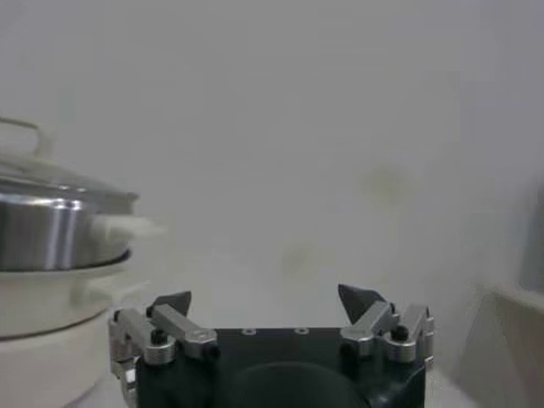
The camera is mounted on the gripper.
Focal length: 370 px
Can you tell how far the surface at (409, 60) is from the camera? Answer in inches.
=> Depth: 30.0 inches.
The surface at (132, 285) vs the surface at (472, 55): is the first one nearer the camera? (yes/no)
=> Yes
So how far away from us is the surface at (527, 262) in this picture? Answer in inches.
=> The surface at (527, 262) sits about 31.0 inches away.
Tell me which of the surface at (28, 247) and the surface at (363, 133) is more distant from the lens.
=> The farther one is the surface at (363, 133).
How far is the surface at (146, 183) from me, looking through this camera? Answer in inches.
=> Roughly 29.4 inches.
